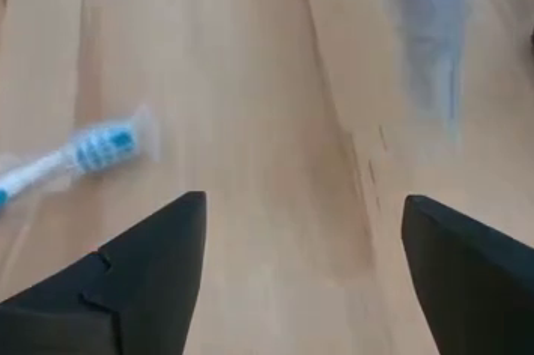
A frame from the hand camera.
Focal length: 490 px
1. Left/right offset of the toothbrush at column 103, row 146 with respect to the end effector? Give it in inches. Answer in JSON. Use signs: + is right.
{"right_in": -3.6}
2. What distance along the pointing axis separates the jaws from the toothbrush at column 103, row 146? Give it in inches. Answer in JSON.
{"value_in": 4.9}
